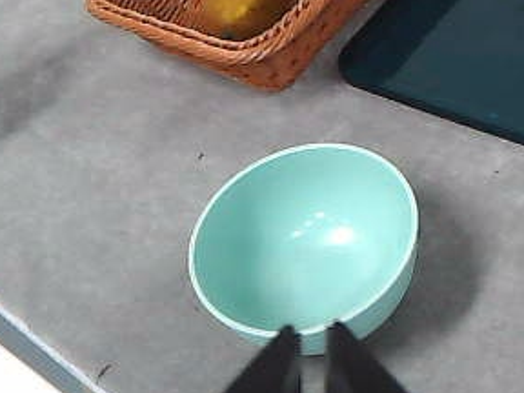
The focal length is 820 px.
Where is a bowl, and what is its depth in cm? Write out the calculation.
Pixel: (304, 239)
Endpoints: (198, 220), (411, 267)
Apparent size = √((411 - 198)² + (267 - 220)²) = 218 px
Actual size ≈ 11.3 cm
Depth = focal length × actual size / apparent size = 820 × 11.3 / 218 = 42.5 cm
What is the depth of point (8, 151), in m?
0.611
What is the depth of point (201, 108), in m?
0.585
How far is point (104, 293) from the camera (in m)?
0.495
